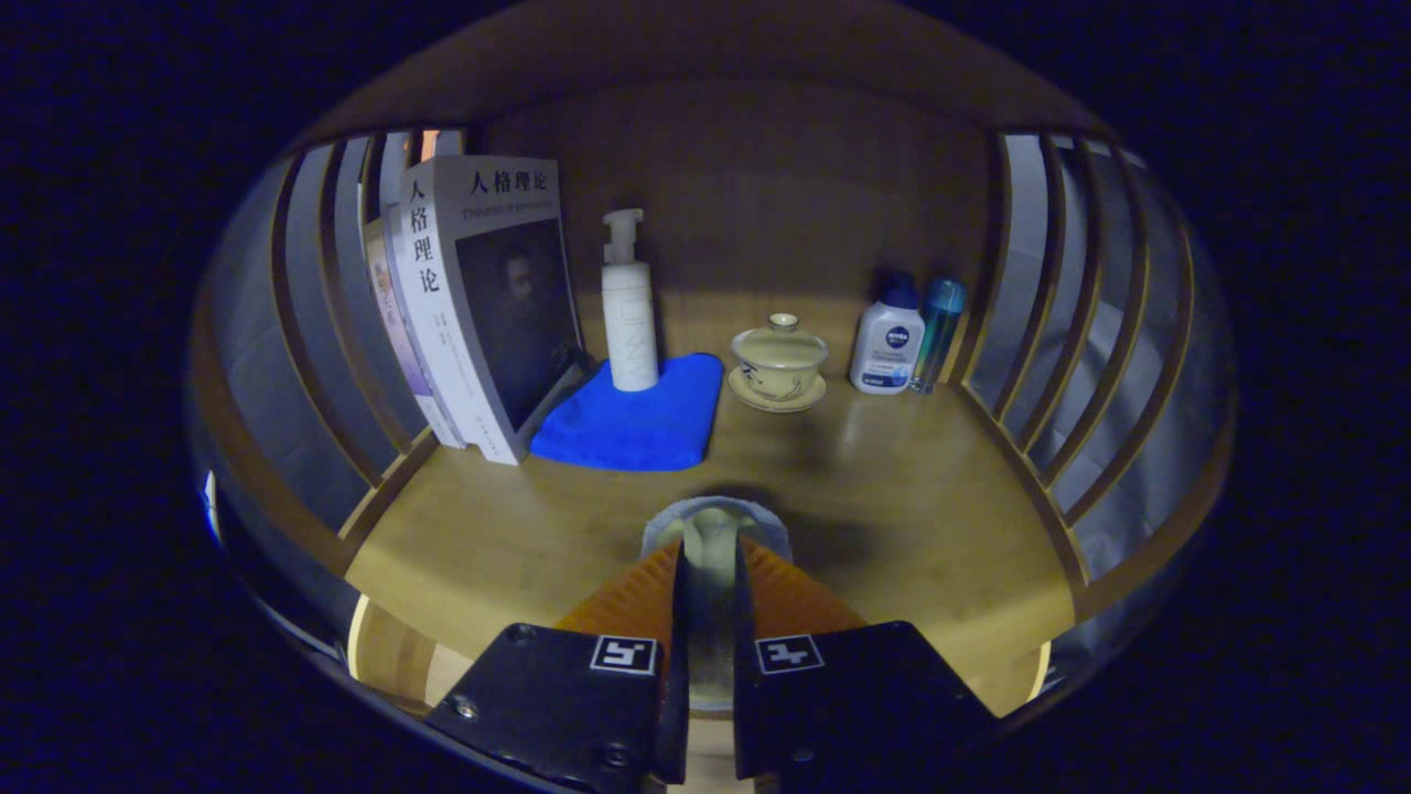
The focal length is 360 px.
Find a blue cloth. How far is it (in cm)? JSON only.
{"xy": [639, 425], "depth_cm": 24.8}
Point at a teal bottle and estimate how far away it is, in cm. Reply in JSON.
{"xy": [938, 331], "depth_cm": 28.7}
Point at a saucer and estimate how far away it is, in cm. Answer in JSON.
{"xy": [789, 406], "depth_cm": 28.3}
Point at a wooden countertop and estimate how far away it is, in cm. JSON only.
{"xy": [904, 496], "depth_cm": 21.0}
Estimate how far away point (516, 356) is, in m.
0.24
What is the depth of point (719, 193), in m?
0.25
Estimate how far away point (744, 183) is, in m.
0.25
